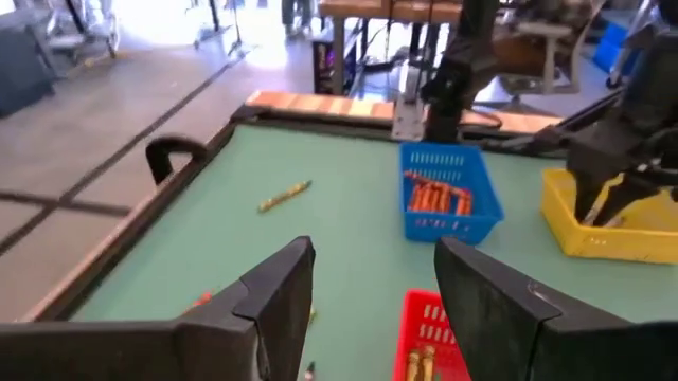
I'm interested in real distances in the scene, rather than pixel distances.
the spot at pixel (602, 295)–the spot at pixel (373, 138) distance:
0.39 m
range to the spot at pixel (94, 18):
3.77 m
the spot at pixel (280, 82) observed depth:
3.00 m
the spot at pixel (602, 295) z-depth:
0.37 m
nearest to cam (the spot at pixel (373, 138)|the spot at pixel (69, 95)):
the spot at pixel (373, 138)
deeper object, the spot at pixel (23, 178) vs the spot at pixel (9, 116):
the spot at pixel (9, 116)
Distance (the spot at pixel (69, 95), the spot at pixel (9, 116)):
0.43 m
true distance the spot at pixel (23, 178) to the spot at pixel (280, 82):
1.88 m
